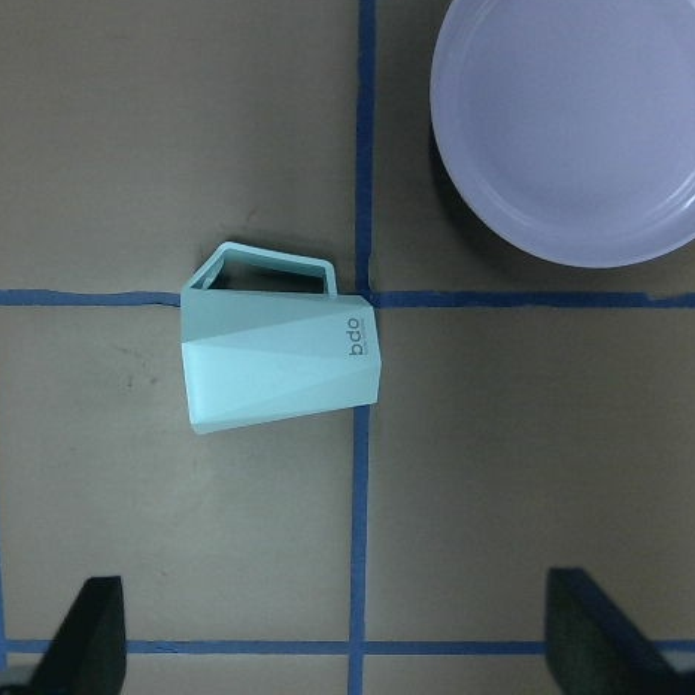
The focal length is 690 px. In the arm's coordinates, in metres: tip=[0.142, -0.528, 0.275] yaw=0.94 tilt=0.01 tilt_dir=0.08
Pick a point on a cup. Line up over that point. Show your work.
Cup: pixel (273, 373)
Where the gripper would land: (300, 398)
Error right in the image ≈ -0.014 m
Error up in the image ≈ 0.014 m
Image right, in the arm's axes = (cos(yaw), sin(yaw)) = (cos(0.94), sin(0.94)) = (0.590, 0.808)
Image up, in the arm's axes = (-sin(yaw), cos(yaw)) = (-0.808, 0.590)
Move = error right × image right + error up × image up = -0.014 × (0.590, 0.808) + 0.014 × (-0.808, 0.590) = (-0.020, -0.003) m
New position = tip + move = (0.142, -0.528) + (-0.020, -0.003) = (0.122, -0.531) m
Length of the move = √((-0.020)² + (-0.003)²) = 0.02022 m
Already lined up (within 0.02 m)? 0.02022 ≥ 0.02, so no
